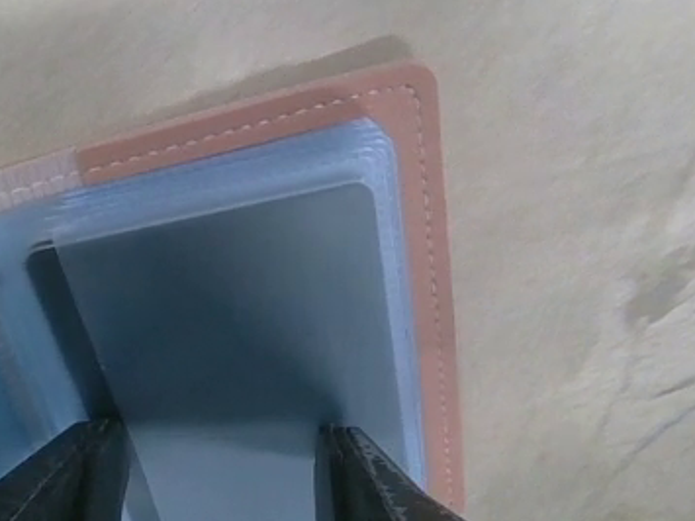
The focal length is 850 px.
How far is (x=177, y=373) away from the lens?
14.0cm

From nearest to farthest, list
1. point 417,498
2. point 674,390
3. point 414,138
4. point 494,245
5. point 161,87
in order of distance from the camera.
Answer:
point 417,498 < point 161,87 < point 414,138 < point 494,245 < point 674,390

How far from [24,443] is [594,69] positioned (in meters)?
0.121

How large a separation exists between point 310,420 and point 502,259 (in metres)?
0.051

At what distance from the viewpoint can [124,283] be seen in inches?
5.13

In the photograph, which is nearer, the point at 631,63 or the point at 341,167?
the point at 341,167

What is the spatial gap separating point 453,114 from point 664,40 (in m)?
0.044

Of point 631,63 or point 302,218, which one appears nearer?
point 302,218

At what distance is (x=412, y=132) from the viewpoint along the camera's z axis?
0.149 metres

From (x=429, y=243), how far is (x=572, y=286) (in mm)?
40

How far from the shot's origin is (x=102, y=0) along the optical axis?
0.389 ft

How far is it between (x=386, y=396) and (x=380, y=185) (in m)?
0.040

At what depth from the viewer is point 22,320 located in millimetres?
129

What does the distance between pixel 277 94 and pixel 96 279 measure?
41 millimetres

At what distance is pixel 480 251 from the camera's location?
169 millimetres

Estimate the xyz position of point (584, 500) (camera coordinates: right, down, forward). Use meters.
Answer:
(0.061, 0.063, 0.225)

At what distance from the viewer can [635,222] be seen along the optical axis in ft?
0.601

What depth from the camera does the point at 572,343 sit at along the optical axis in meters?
0.194

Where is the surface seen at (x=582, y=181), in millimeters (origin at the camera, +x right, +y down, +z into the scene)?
(45, -15, 172)

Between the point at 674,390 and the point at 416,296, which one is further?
the point at 674,390

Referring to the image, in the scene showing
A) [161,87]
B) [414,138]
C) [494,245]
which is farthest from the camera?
[494,245]

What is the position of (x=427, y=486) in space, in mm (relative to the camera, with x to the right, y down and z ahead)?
(18, 52, 193)

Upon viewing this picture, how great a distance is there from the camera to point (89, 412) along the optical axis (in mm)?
139
